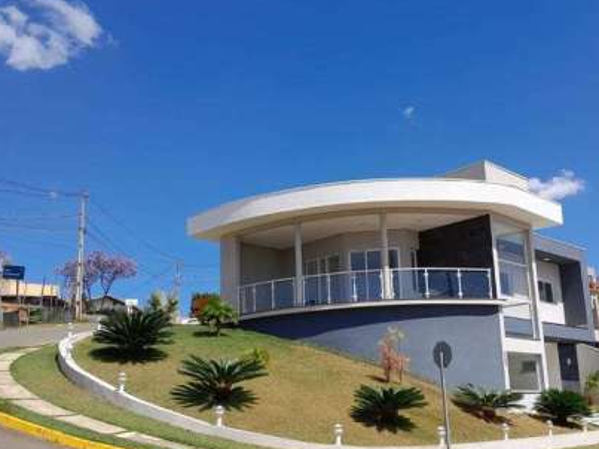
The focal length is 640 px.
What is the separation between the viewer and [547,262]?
101ft

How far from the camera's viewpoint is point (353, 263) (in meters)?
25.0

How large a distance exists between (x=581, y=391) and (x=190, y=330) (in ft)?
64.7

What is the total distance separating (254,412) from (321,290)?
8246 millimetres

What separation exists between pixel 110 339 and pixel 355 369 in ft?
23.6

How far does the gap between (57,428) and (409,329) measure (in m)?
12.0

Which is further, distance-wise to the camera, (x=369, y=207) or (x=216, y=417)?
(x=369, y=207)

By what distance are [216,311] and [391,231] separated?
7.49m

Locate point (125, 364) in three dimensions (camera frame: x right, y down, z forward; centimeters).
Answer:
(-484, 395, 1833)

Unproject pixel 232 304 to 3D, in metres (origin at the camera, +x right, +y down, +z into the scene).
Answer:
(-2.64, 3.19, 25.90)

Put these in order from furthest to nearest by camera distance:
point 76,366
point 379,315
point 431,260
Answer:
point 431,260
point 379,315
point 76,366

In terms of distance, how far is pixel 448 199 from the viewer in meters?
21.9

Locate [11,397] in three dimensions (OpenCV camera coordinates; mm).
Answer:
(-6535, 3960, 15086)

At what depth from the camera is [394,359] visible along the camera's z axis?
1882 cm

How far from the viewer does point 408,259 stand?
25.2 metres

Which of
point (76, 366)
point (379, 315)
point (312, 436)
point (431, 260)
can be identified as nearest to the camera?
point (312, 436)

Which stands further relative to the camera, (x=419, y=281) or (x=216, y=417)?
(x=419, y=281)

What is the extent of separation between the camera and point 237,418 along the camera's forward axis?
48.8 feet

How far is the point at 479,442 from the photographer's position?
15750mm

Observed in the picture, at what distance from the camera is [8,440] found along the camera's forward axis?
11.5 meters

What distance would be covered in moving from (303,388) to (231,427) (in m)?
3.34

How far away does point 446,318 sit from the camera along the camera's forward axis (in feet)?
69.5

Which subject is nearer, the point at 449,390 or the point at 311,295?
the point at 449,390
